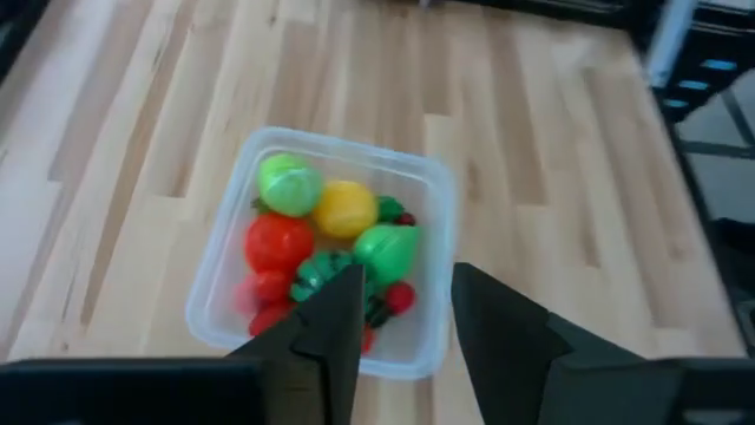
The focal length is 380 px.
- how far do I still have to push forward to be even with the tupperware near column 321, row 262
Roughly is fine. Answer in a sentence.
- The gripper's remaining advance to be level with the tupperware near column 321, row 262 is 6 inches.
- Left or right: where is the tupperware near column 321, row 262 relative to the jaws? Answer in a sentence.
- To bring the tool in line with the tupperware near column 321, row 262, nudge it left.
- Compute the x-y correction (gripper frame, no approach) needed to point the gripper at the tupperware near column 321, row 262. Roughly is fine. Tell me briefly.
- You'd move 2 inches left and 3 inches down.
